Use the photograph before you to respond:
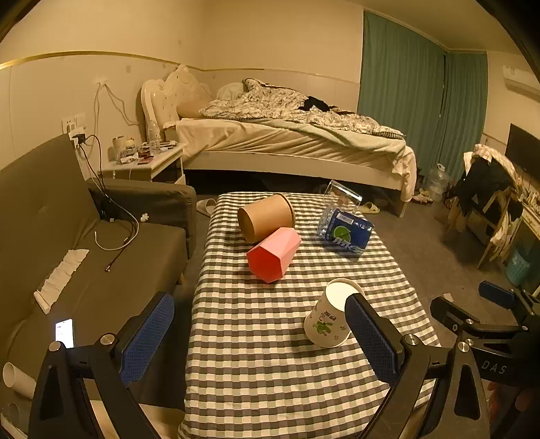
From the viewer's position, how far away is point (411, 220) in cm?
164.1

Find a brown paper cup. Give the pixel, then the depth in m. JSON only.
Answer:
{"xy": [266, 217], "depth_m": 0.394}

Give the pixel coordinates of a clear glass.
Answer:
[342,197]

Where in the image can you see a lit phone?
[65,333]

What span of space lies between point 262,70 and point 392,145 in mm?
1955

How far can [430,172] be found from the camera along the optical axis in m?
2.21

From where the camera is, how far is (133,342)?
0.06 m

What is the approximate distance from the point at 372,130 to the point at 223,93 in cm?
133.2

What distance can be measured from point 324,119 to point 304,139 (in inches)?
10.36

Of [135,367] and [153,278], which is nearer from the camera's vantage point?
[135,367]

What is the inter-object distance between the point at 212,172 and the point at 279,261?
5.311 feet

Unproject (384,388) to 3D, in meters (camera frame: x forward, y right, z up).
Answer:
(0.188, 0.159, -0.220)

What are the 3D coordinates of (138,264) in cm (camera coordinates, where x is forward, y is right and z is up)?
(59.9, -43.1, -14.4)

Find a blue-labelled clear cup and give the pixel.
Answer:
(345, 229)

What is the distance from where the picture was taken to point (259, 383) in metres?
0.20

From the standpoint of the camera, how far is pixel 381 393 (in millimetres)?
184

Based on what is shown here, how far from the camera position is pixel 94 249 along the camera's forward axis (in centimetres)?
61.4

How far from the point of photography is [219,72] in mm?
2305

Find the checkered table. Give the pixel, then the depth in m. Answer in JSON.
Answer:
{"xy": [267, 344], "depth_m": 0.251}

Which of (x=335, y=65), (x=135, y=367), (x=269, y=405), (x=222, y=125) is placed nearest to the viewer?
(x=135, y=367)

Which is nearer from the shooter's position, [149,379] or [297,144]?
[149,379]

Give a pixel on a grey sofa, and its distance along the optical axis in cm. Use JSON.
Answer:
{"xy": [124, 286], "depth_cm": 52.0}

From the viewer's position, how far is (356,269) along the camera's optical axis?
388 mm
